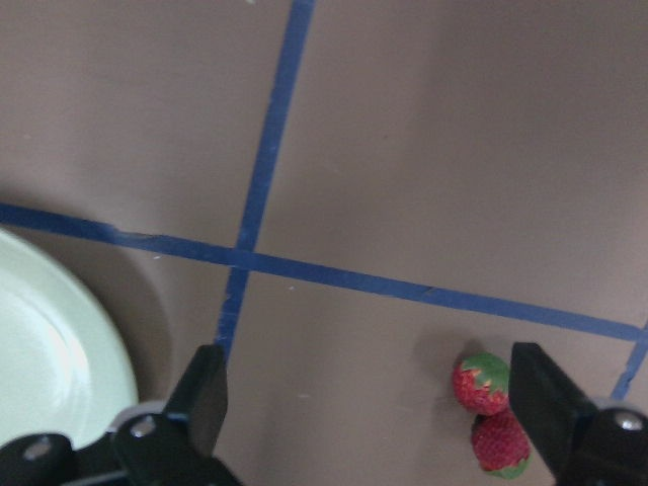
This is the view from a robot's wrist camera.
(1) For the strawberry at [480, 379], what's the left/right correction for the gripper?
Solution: Right by 6.4 centimeters.
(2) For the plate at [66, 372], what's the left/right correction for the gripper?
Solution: Left by 14.6 centimeters.
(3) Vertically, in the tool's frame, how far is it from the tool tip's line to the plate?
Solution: Down by 4.2 centimeters.
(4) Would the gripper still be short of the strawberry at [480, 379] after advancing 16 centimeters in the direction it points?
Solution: No.
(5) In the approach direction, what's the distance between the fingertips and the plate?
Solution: 6.7 centimeters.
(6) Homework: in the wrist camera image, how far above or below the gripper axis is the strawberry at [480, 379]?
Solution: Down by 5.1 centimeters.
